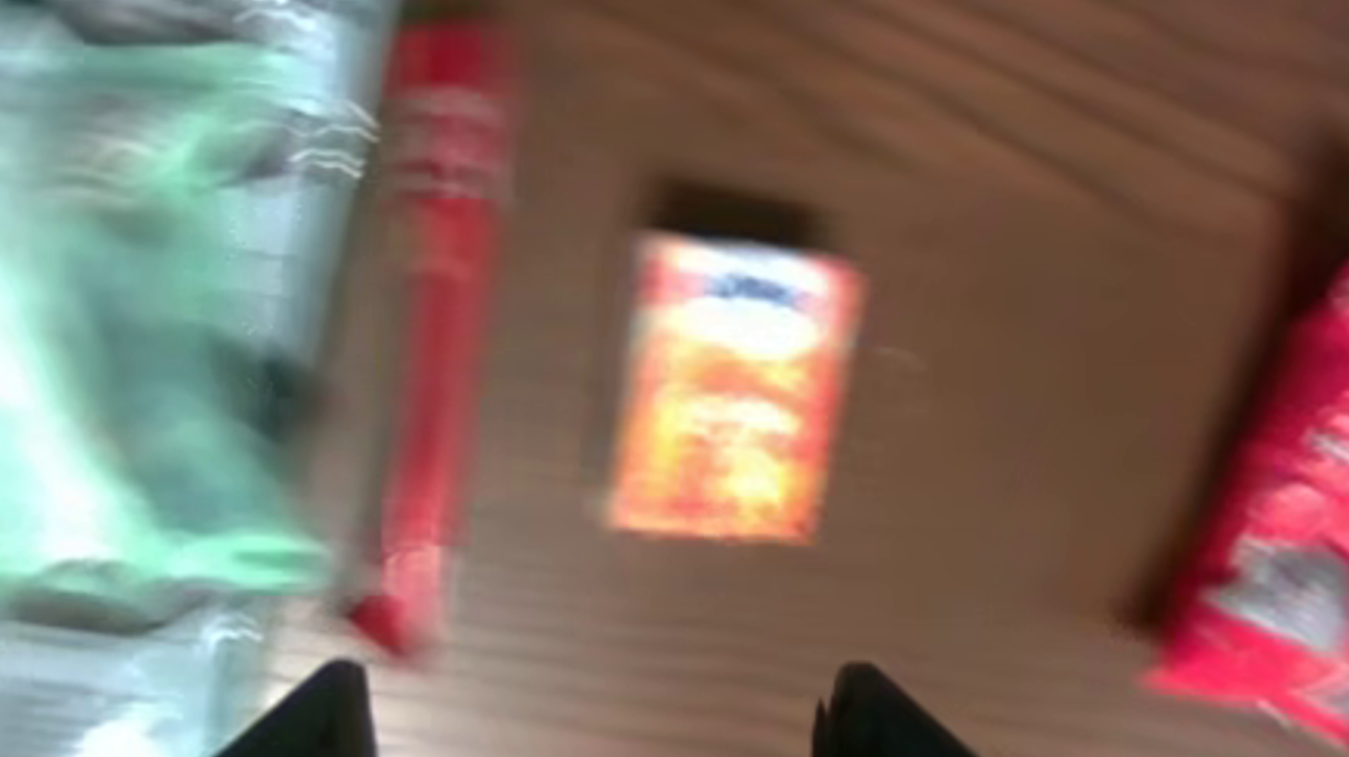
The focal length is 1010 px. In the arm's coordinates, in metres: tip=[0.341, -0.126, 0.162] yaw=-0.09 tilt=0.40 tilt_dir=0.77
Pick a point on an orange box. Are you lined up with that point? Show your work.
Orange box: pixel (742, 342)
Going straight down, the gripper lands at: (408, 407)
Gap right in the image ≈ 0.081 m
Gap up in the image ≈ 0.014 m
Image right, in the arm's axes = (cos(yaw), sin(yaw)) = (cos(-0.09), sin(-0.09)) = (0.996, -0.090)
Image up, in the arm's axes = (-sin(yaw), cos(yaw)) = (0.090, 0.996)
Move = gap right × image right + gap up × image up = 0.081 × (0.996, -0.090) + 0.014 × (0.090, 0.996) = (0.082, 0.007) m
Target = tip + move = (0.341, -0.126) + (0.082, 0.007) = (0.423, -0.119) m
Distance to move = √(0.082² + 0.007²) = 0.082 m
Lined up (within 0.02 m)? 0.082 ≥ 0.02, so no
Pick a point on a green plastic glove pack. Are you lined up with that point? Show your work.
Green plastic glove pack: pixel (4, 159)
Going straight down, the gripper lands at: (408, 407)
Gap right in the image ≈ -0.075 m
Gap up in the image ≈ 0.055 m
Image right, in the arm's axes = (cos(yaw), sin(yaw)) = (cos(-0.09), sin(-0.09)) = (0.996, -0.090)
Image up, in the arm's axes = (-sin(yaw), cos(yaw)) = (0.090, 0.996)
Move = gap right × image right + gap up × image up = -0.075 × (0.996, -0.090) + 0.055 × (0.090, 0.996) = (-0.070, 0.062) m
Target = tip + move = (0.341, -0.126) + (-0.070, 0.062) = (0.271, -0.064) m
Distance to move = √((-0.070)² + 0.062²) = 0.094 m
Lined up (within 0.02 m)? 0.094 ≥ 0.02, so no
